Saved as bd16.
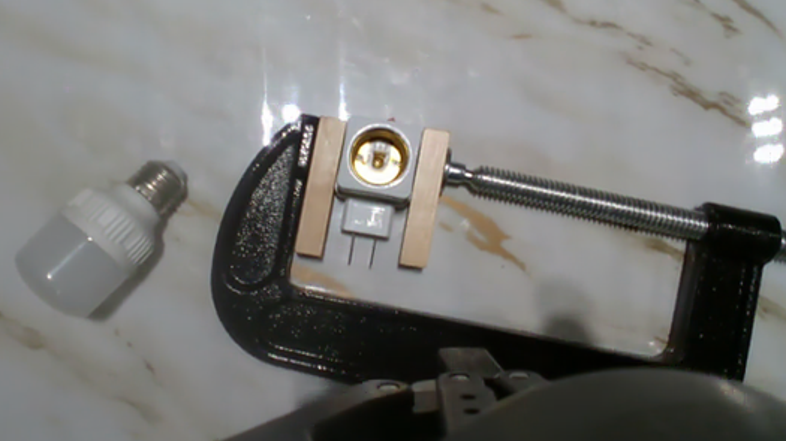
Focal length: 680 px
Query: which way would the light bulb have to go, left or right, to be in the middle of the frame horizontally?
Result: Right.
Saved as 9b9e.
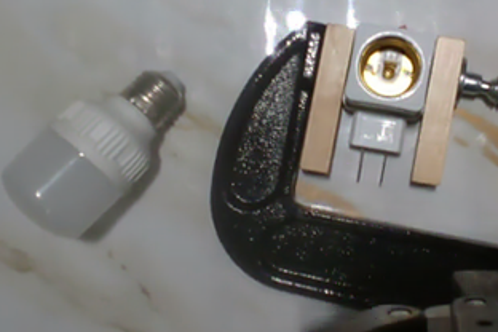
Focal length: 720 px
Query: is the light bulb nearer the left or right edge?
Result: Left.
